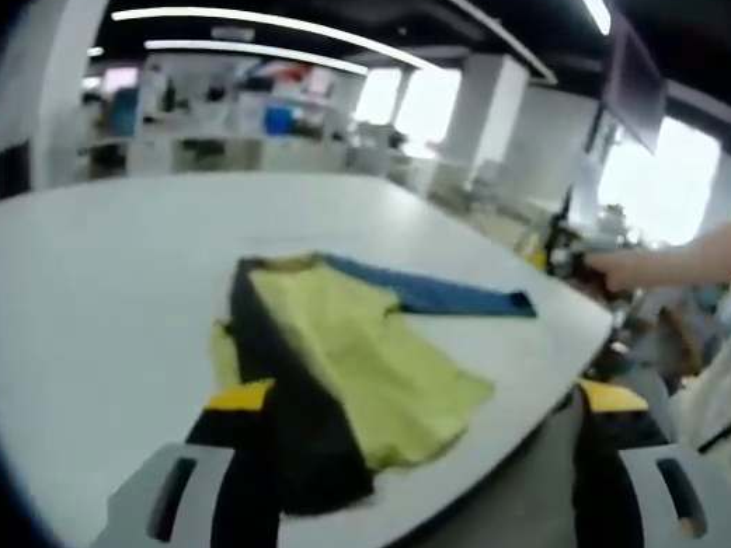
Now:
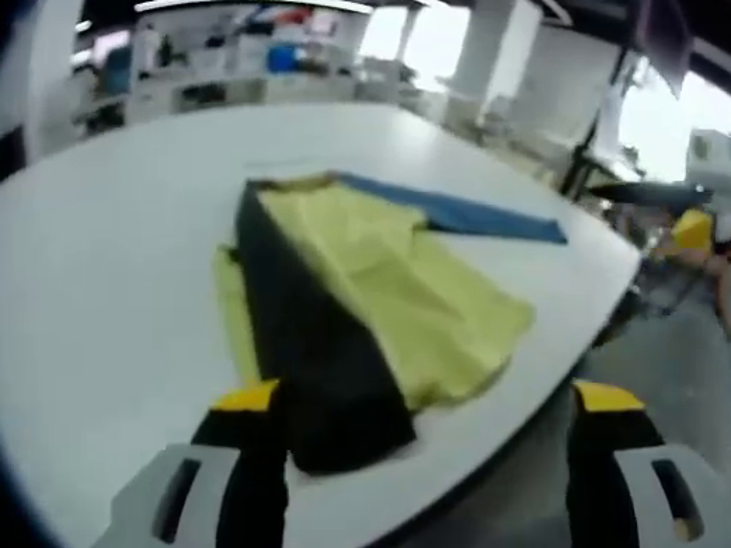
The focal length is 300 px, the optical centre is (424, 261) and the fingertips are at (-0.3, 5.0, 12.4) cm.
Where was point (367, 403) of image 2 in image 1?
[334, 459]
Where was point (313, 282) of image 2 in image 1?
[295, 359]
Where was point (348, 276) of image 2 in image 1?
[325, 355]
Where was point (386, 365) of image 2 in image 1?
[351, 432]
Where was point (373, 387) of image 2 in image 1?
[340, 447]
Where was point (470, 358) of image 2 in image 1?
[427, 428]
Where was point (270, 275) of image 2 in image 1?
[258, 350]
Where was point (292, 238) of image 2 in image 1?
[277, 318]
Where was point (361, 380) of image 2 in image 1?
[330, 440]
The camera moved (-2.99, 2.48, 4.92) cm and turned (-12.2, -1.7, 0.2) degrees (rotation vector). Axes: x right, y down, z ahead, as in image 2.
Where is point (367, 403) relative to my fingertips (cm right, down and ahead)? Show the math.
Match in image 1: (334, 459)
Lens distortion: too large to triangulate
Depth by eye ≈ 18.4 cm
Right of the camera ≈ -3.8 cm
Down from the camera ≈ 9.6 cm
From the fingertips = (right, down, depth) - fingertips = (-3.8, 9.6, 18.4) - (-0.3, 5.0, 12.4) = (-3.5, 4.6, 6.0) cm
Between the fingers? no
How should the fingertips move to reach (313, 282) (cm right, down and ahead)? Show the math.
Match in image 1: (295, 359)
Lens distortion: too large to triangulate
Depth by eye ≈ 26.7 cm
Right of the camera ≈ -10.4 cm
Down from the camera ≈ 2.0 cm
From the fingertips = (right, down, depth) - fingertips = (-10.4, 2.0, 26.7) - (-0.3, 5.0, 12.4) = (-10.1, -3.0, 14.3) cm
Between the fingers? no
